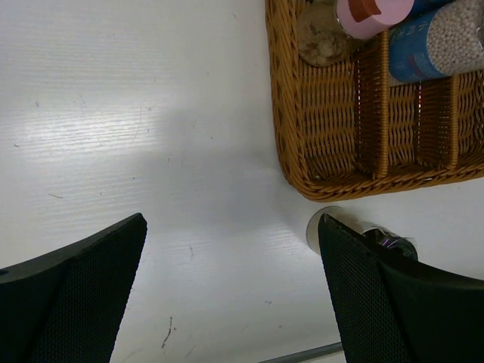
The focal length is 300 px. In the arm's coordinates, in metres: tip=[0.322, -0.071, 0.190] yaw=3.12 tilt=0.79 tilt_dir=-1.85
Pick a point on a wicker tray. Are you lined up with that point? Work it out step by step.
Wicker tray: at (355, 136)
Where the gripper would land if lowered vertically: (196, 178)
Gap right in the image ≈ 0.185 m
Gap up in the image ≈ 0.048 m
Image right, in the arm's axes = (cos(yaw), sin(yaw)) = (cos(3.12), sin(3.12)) = (-1.000, 0.022)
Image up, in the arm's axes = (-sin(yaw), cos(yaw)) = (-0.022, -1.000)
Move = gap right * image right + gap up * image up = 0.185 * (-1.000, 0.022) + 0.048 * (-0.022, -1.000) = (-0.186, -0.044) m
Target = tip + move = (0.322, -0.071) + (-0.186, -0.044) = (0.136, -0.115) m
Length of the move = sqrt((-0.186)^2 + (-0.044)^2) = 0.191 m
Lined up (within 0.02 m)? 0.191 >= 0.02, so no
